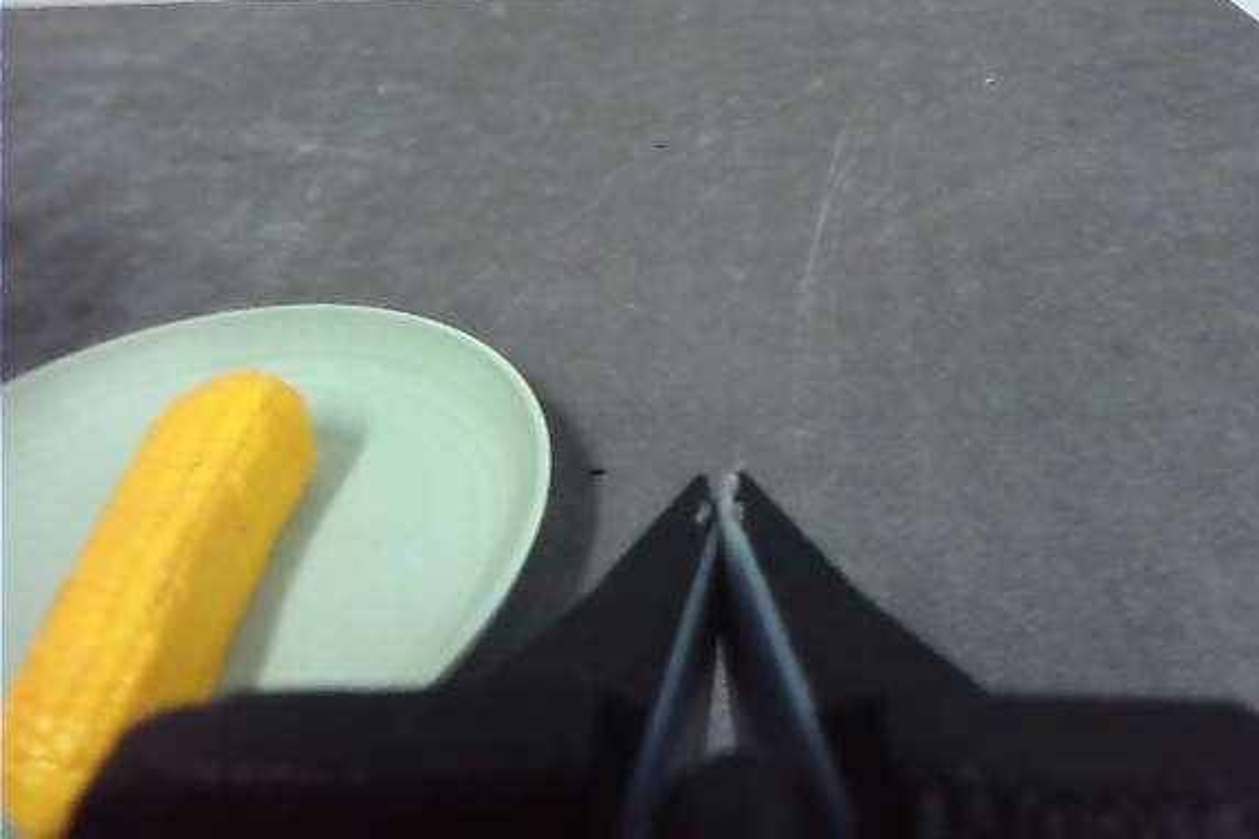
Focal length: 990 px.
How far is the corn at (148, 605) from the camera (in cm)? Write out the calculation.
Actual span ≈ 4.0 cm
Endpoints: (75, 565), (227, 649)
Span in pixels = √((227 − 75)² + (649 − 565)²) = 174 px
Distance = focal length × actual span / span in pixels = 990 × 4.0 / 174 = 22.8 cm
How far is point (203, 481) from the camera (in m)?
0.255
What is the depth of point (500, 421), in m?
0.308
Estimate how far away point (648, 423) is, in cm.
33.0
